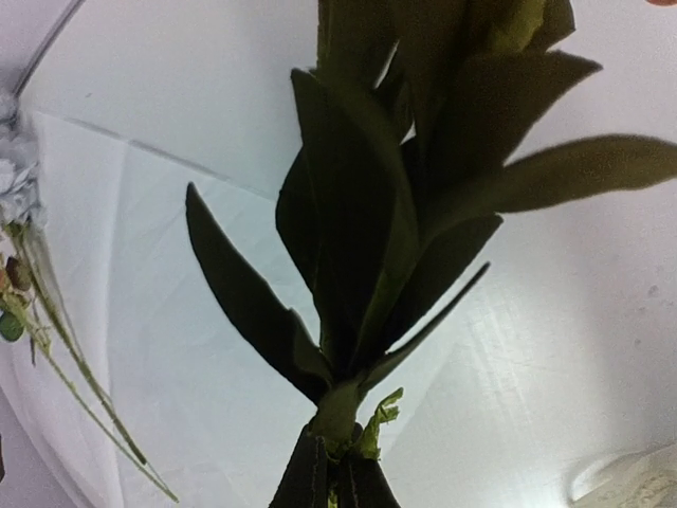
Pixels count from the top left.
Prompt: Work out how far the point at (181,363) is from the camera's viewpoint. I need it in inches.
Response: 10.5 in.

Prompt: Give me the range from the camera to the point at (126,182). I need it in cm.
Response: 24.4 cm.

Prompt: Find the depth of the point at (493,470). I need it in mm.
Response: 208 mm.

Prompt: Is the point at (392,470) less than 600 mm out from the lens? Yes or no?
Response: Yes.

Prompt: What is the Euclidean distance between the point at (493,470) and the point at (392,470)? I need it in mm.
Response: 73 mm.

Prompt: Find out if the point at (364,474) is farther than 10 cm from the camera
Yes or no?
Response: No.

